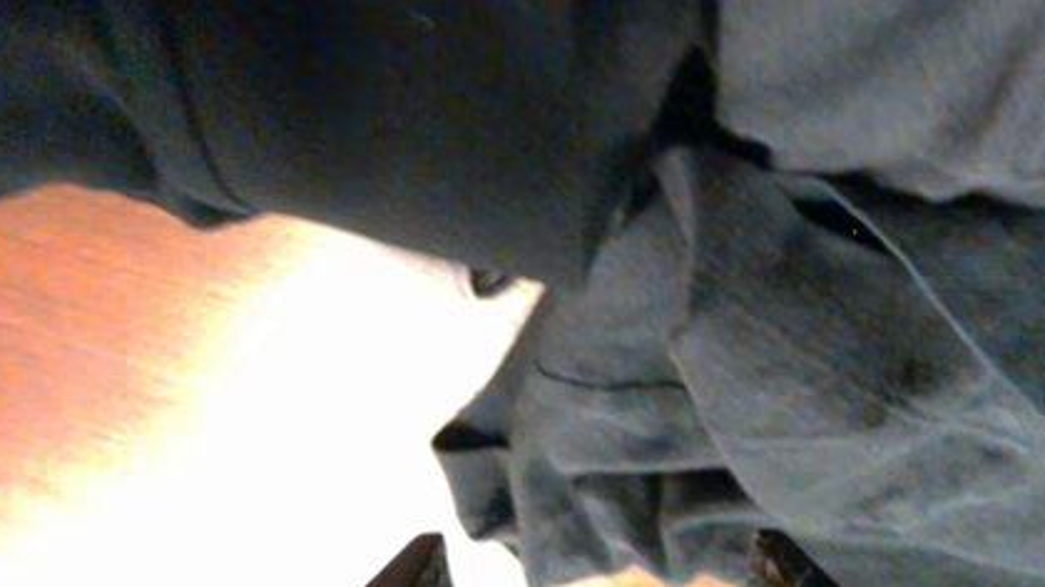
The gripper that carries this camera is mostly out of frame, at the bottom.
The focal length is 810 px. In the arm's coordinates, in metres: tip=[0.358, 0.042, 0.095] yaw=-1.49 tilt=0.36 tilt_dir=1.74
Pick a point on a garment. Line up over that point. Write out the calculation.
Garment: pixel (857, 386)
Going straight down, the gripper lands at: (716, 342)
Error right in the image ≈ 0.024 m
Error up in the image ≈ -0.005 m
Image right, in the arm's axes = (cos(yaw), sin(yaw)) = (cos(-1.49), sin(-1.49)) = (0.081, -0.997)
Image up, in the arm's axes = (-sin(yaw), cos(yaw)) = (0.997, 0.081)
Move = error right × image right + error up × image up = 0.024 × (0.081, -0.997) + (-0.005) × (0.997, 0.081) = (-0.003, -0.024) m
New position = tip + move = (0.358, 0.042) + (-0.003, -0.024) = (0.355, 0.018) m
Length of the move = √((-0.003)² + (-0.024)²) = 0.024 m
Lined up already (within 0.02 m)? 0.024 ≥ 0.02, so no
